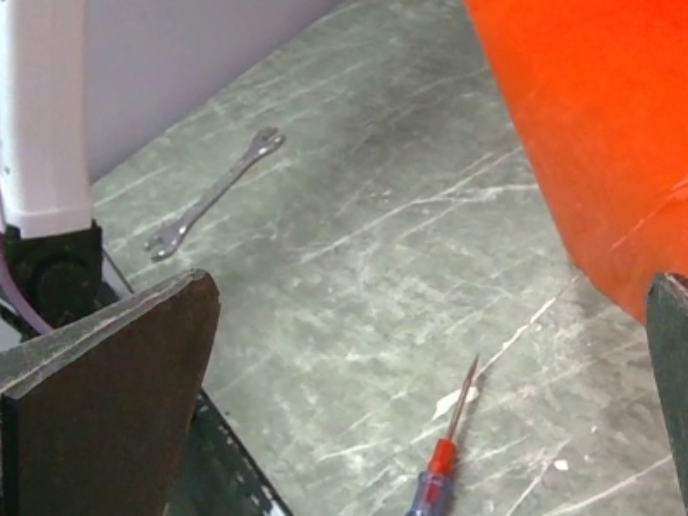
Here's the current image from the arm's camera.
Prompt: Please give distance of the surface at (49, 243) from the surface at (59, 245). Answer in centimetres.
Response: 0.7 cm

Prompt: Based on this photo, what's the distance between the surface at (35, 393) and the surface at (621, 499) in centimetres?
Response: 38.1 cm

Prompt: Would you say the surface at (49, 243) or the surface at (293, 7) is farther from the camera?
Response: the surface at (293, 7)

